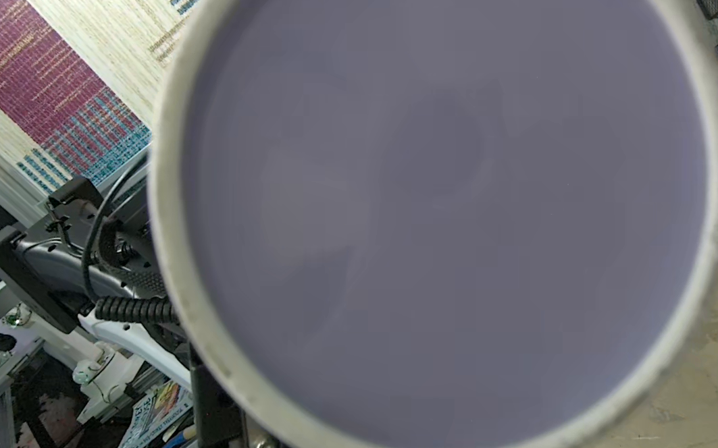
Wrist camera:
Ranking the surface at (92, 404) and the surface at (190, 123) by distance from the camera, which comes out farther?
surface at (92, 404)
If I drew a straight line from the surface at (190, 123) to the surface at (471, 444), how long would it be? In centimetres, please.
5.6
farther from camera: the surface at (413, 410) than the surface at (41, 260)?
no
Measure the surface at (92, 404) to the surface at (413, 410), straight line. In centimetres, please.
150.1
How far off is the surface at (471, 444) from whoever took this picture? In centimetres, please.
6.3
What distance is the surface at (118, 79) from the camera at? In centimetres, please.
67.7
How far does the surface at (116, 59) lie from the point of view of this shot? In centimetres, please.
66.5
